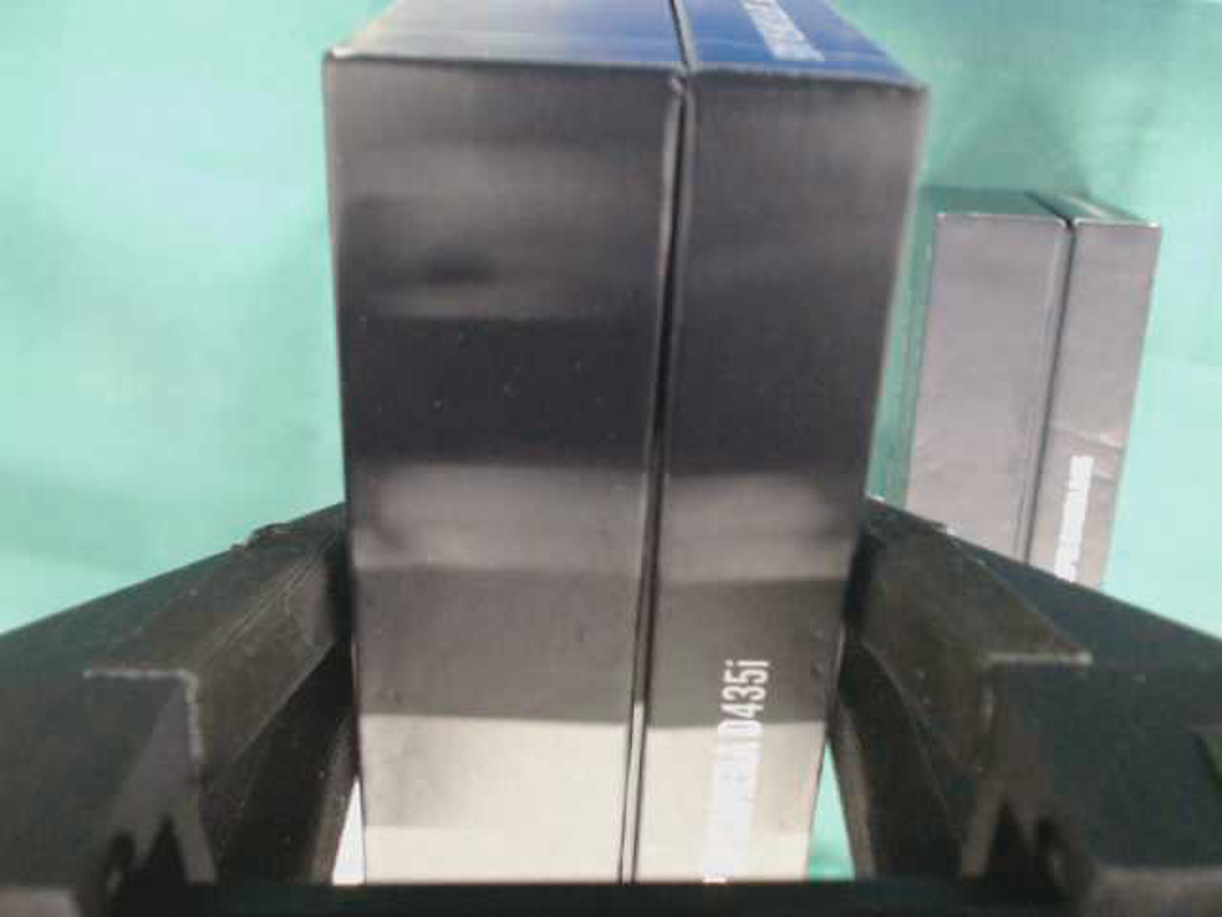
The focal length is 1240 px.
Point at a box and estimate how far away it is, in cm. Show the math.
Location: (611, 440)
Endpoints: (344, 441), (869, 441)
Apparent size = 869 - 344 = 525 px
Real size ≈ 4.7 cm
Depth = focal length · real size / apparent size = 1240 · 4.7 / 525 = 11.1 cm
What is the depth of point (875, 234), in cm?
10.4
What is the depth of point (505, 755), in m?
0.127
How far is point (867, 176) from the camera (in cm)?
10.1
